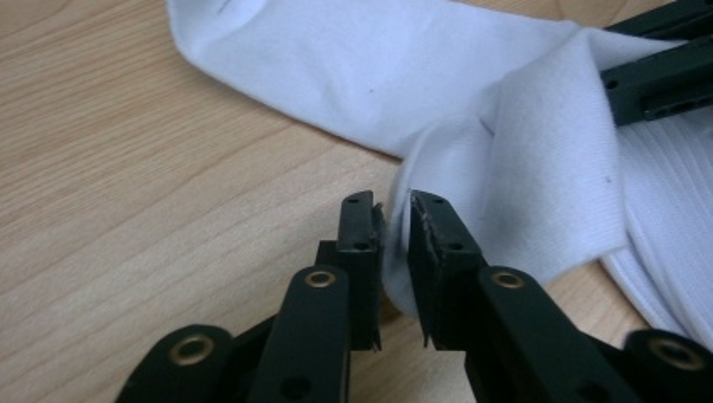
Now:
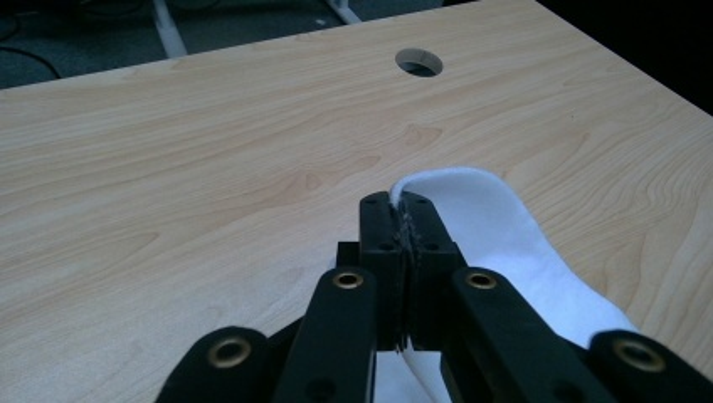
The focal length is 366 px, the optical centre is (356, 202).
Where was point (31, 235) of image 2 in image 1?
out of view
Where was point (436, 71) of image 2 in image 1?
out of view
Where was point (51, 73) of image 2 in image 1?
out of view
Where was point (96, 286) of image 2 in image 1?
out of view
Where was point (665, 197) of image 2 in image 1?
out of view
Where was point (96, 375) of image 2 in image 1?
out of view
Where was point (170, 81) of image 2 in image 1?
out of view
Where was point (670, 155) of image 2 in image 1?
out of view
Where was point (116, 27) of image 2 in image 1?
out of view
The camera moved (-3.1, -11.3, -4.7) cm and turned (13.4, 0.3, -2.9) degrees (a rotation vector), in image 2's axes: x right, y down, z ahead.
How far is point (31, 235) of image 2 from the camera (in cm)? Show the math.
Match in image 1: out of view, so can't triangulate
Depth: about 21.3 cm
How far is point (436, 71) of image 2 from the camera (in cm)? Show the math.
Match in image 1: out of view, so can't triangulate
Depth: about 36.8 cm
